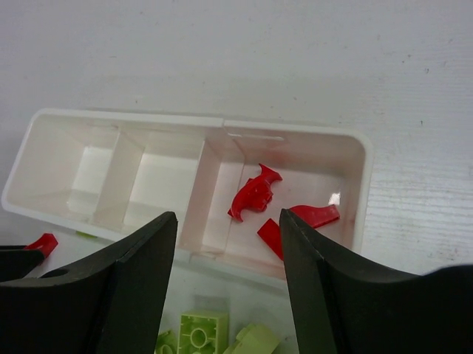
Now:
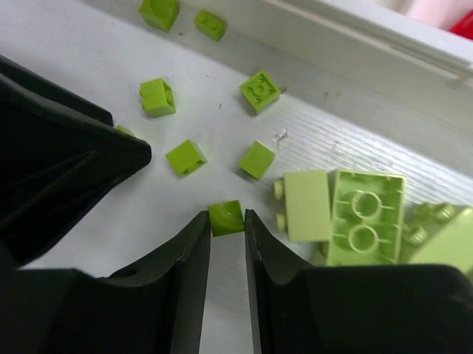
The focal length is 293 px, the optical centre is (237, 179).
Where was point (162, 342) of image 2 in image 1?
on the gripper
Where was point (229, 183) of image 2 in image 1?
hidden
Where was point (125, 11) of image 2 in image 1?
[74, 229]
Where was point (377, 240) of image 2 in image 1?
out of view
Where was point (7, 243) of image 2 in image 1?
out of view
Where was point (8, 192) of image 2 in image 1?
out of view
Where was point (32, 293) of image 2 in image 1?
on the gripper
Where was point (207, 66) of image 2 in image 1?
hidden
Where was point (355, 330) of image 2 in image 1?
on the gripper
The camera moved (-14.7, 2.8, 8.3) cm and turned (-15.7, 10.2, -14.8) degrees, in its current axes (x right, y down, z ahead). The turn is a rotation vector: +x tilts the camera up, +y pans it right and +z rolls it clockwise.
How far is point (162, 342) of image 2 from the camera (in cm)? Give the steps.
In image 1: it moves with the camera, so can't triangulate
Depth ≈ 6.9 cm
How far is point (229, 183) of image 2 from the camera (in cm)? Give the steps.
In image 1: hidden, so can't triangulate
Depth ≈ 16.6 cm
